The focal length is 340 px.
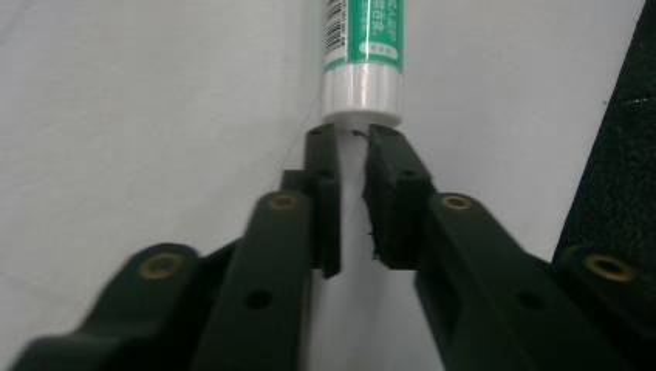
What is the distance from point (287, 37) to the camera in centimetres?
11.6

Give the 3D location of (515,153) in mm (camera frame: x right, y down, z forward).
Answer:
(73, -12, 129)

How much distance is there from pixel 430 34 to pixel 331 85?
56 millimetres

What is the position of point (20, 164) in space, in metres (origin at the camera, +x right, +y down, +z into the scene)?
(-0.092, -0.006, 0.100)

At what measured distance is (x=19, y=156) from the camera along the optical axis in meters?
0.10

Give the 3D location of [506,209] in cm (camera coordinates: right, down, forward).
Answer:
(6.8, 0.9, 12.7)

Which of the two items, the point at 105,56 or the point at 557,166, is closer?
the point at 105,56

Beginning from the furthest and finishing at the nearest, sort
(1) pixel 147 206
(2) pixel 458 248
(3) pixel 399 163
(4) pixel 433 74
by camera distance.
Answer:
(4) pixel 433 74 → (1) pixel 147 206 → (3) pixel 399 163 → (2) pixel 458 248

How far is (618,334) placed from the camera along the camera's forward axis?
53mm

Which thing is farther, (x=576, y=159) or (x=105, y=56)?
(x=576, y=159)

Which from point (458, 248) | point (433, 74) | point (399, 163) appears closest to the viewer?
point (458, 248)

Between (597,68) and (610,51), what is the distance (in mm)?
10

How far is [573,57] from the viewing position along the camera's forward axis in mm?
138

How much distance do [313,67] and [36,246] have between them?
0.337 ft

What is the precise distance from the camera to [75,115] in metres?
0.10

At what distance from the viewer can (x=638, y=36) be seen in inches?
5.67

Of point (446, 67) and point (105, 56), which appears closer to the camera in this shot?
point (105, 56)

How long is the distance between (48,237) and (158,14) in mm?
78

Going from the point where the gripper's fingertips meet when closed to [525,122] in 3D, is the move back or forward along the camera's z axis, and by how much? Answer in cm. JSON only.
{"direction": "forward", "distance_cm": 2.3}

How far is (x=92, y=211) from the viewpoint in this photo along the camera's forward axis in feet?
0.34

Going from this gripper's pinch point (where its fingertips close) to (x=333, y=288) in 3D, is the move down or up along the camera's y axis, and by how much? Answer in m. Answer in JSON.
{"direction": "down", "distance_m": 0.039}

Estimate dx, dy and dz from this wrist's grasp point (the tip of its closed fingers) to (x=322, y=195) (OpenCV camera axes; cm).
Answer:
(-0.6, 0.7, -3.0)

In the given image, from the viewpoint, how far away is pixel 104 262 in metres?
0.10

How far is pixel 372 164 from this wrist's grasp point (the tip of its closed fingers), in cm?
1.4

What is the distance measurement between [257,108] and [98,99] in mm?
49

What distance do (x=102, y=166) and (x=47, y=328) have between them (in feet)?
0.16

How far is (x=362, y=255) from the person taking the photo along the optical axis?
0.12m
